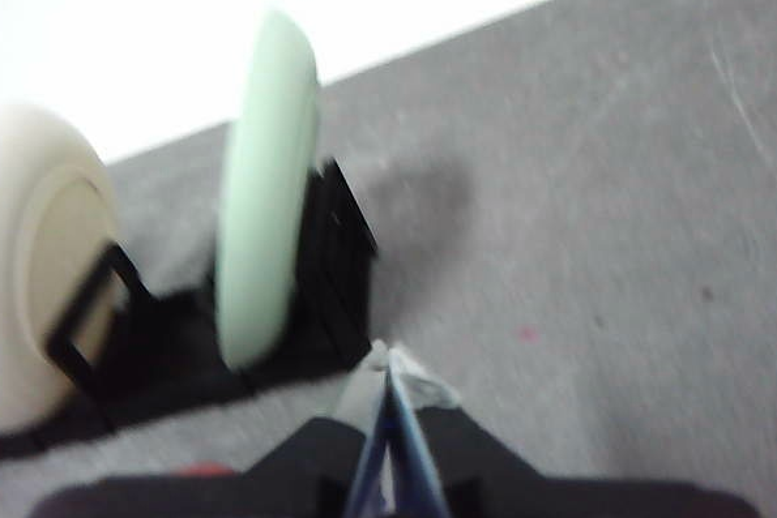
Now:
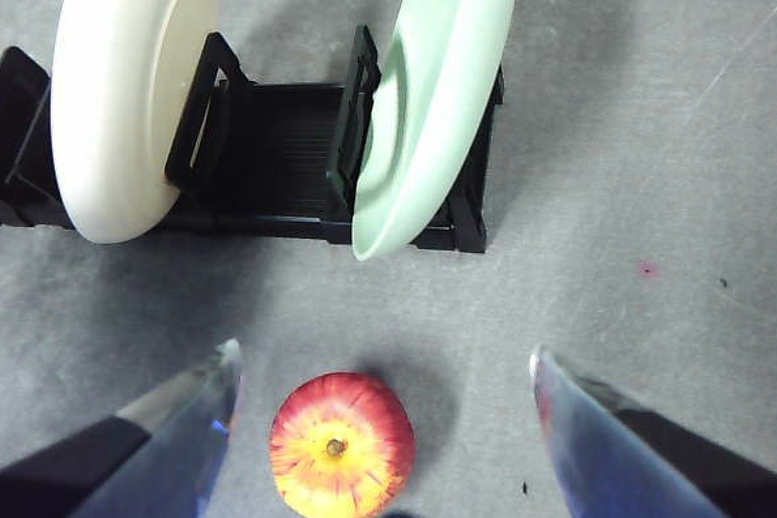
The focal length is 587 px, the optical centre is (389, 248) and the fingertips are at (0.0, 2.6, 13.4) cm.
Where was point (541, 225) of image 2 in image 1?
[423, 328]
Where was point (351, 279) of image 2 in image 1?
[242, 435]
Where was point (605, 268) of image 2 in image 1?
[487, 343]
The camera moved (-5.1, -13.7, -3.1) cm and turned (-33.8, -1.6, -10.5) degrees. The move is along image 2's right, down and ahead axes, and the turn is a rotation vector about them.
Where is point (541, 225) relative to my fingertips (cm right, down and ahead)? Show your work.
In image 1: (423, 328)
Lens distortion: small
Without the rotation = (423, 328) rotated by (33.8, 1.6, 10.5) degrees = (462, -29)
Disparity in y = -29 - 225 = -254 px
Pixels from centre = -29 - 248 = -277 px
Depth = (focal length * move down - pixels from centre * move ahead) / disparity = (587 * (-13.7) - (-277) * (-3.1)) / (-254) = (-8041.9 - 858.7) / (-254) = -8900.6 / (-254) = 35.0 cm
Right of the camera = (x - centre x) * depth / focal length = (541 - 389) * 35.0 / 587 = 9.1 cm
Down from the camera = (y - centre y) * depth / focal length = (225 - 248) * 35.0 / 587 = -1.4 cm
From the fingertips = (right, down, depth) - fingertips = (9.1, -1.4, 35.0) - (0.0, 2.6, 13.4) = (9.1, -4.0, 21.6) cm
Between the fingers? no
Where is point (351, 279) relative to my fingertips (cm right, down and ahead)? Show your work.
In image 1: (242, 435)
Lens distortion: small
Without the rotation = (242, 435) rotated by (33.8, 1.6, 10.5) degrees = (260, 51)
Disparity in y = 51 - 279 = -228 px
Pixels from centre = 51 - 248 = -197 px
Depth = (focal length * move down - pixels from centre * move ahead) / disparity = (587 * (-13.7) - (-197) * (-3.1)) / (-228) = (-8041.9 - 610.7) / (-228) = -8652.6 / (-228) = 38.0 cm
Right of the camera = (x - centre x) * depth / focal length = (351 - 389) * 38.0 / 587 = -2.5 cm
Down from the camera = (y - centre y) * depth / focal length = (279 - 248) * 38.0 / 587 = 2.0 cm
From the fingertips = (right, down, depth) - fingertips = (-2.5, 2.0, 38.0) - (0.0, 2.6, 13.4) = (-2.5, -0.6, 24.6) cm
Between the fingers? no
